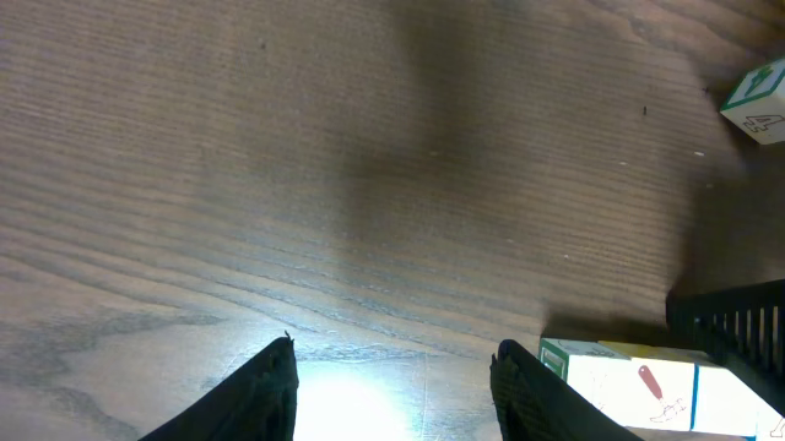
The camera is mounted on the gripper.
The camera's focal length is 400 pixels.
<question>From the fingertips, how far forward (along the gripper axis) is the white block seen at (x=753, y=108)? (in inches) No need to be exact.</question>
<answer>5</answer>
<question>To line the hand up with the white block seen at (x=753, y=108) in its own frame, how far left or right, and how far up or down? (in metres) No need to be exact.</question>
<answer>right: 0.18, then up: 0.04</answer>
